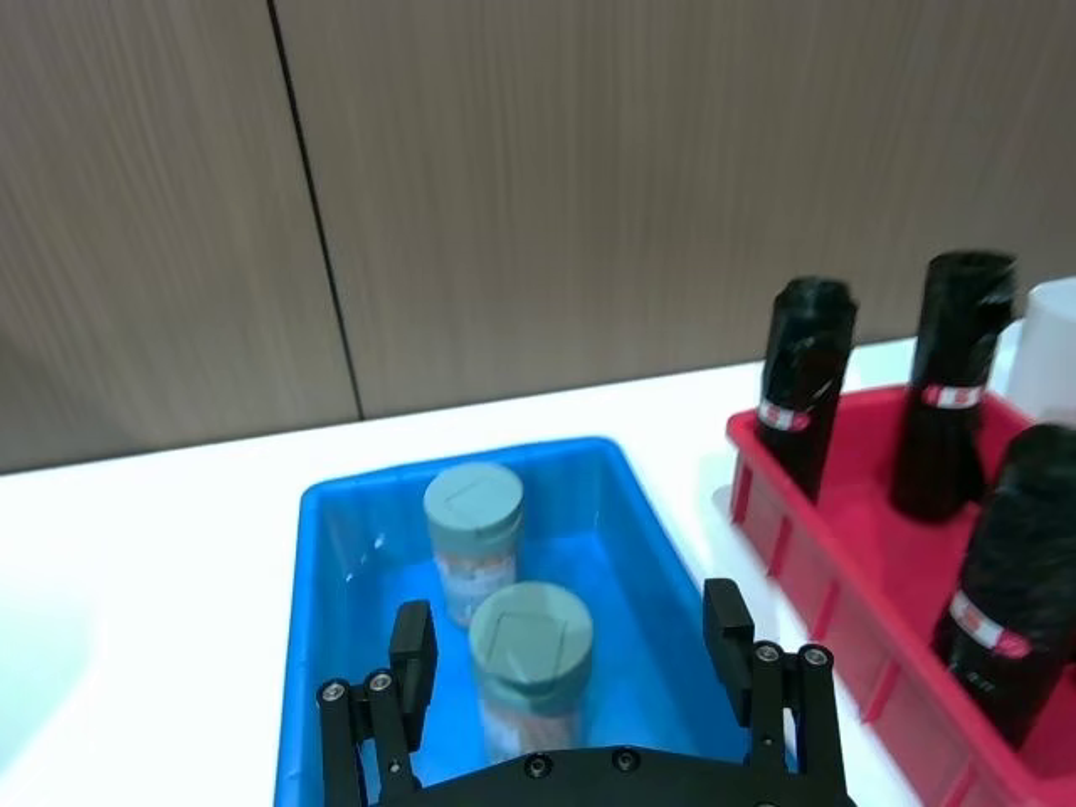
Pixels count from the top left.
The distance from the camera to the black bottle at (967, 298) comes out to 34.6 centimeters.
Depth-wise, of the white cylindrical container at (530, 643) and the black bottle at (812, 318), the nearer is the white cylindrical container.
